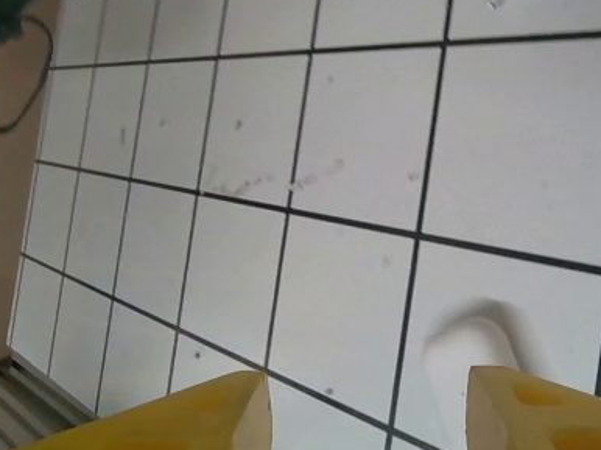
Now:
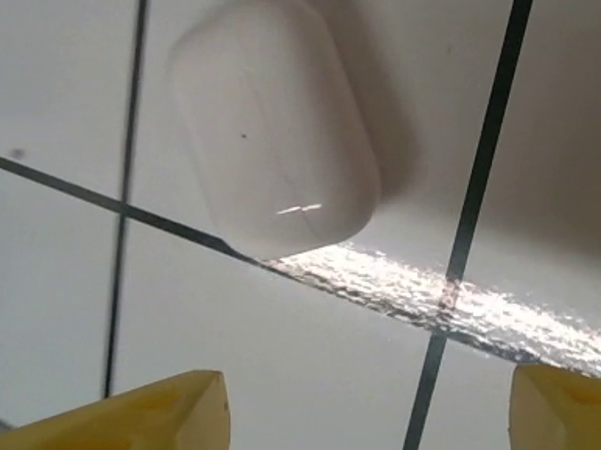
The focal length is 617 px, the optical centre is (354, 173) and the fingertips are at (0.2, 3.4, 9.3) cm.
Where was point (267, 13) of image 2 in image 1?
[472, 326]
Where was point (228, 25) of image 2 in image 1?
[453, 333]
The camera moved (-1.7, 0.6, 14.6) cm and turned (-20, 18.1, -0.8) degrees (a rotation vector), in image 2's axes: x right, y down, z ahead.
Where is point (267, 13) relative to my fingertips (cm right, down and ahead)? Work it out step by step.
In image 1: (472, 326)
Lens distortion: small
With the camera's turn undone = (472, 326) rotated by (20, -18.1, 0.8) degrees = (272, 105)
Parallax in y = 105 - 13 = 92 px
Pixels from centre = 105 - 173 = -68 px
Depth = (focal length * move down - pixels from centre * move ahead) / parallax = (617 * 0.6 - (-68) * 14.6) / 92 = (370.2 - (-992.8)) / 92 = 1363 / 92 = 14.8 cm
Right of the camera = (x - centre x) * depth / focal length = (267 - 354) * 14.8 / 617 = -2.1 cm
Down from the camera = (y - centre y) * depth / focal length = (13 - 173) * 14.8 / 617 = -3.8 cm
Offset = (right, down, depth) - fingertips = (-2.1, -3.8, 14.8) - (0.2, 3.4, 9.3) = (-2.3, -7.2, 5.5) cm
Would the fingertips close on that exact spot? no
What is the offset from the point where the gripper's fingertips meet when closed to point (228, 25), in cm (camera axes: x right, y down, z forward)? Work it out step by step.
In image 1: (453, 333)
Lens distortion: small
With the camera's turn undone = (453, 333) rotated by (20, -18.1, 0.8) degrees = (254, 112)
Parallax in y = 112 - 25 = 87 px
Pixels from centre = 112 - 173 = -61 px
Depth = (focal length * move down - pixels from centre * move ahead) / parallax = (617 * 0.6 - (-61) * 14.6) / 87 = (370.2 - (-890.6)) / 87 = 1260.8 / 87 = 14.5 cm
Right of the camera = (x - centre x) * depth / focal length = (228 - 354) * 14.5 / 617 = -3.0 cm
Down from the camera = (y - centre y) * depth / focal length = (25 - 173) * 14.5 / 617 = -3.5 cm
Offset = (right, down, depth) - fingertips = (-3.0, -3.5, 14.5) - (0.2, 3.4, 9.3) = (-3.2, -6.9, 5.2) cm
Would the fingertips close on that exact spot? no
